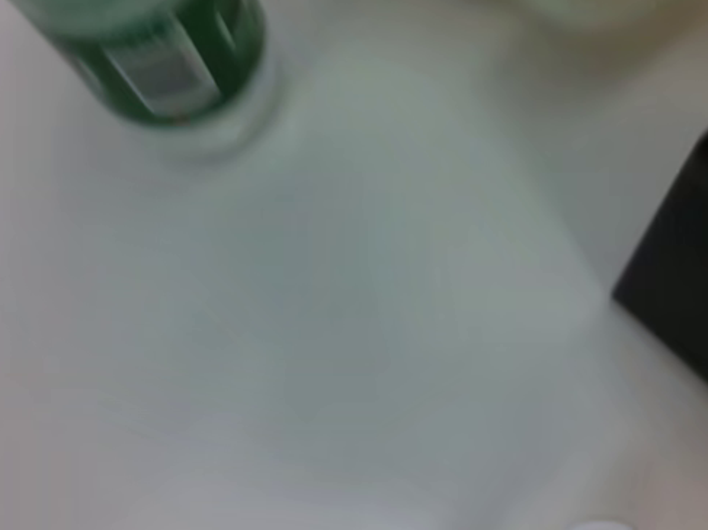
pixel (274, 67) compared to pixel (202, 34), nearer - Pixel (202, 34)
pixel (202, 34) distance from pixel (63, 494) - 14.7 centimeters
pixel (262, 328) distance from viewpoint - 28.3 centimeters
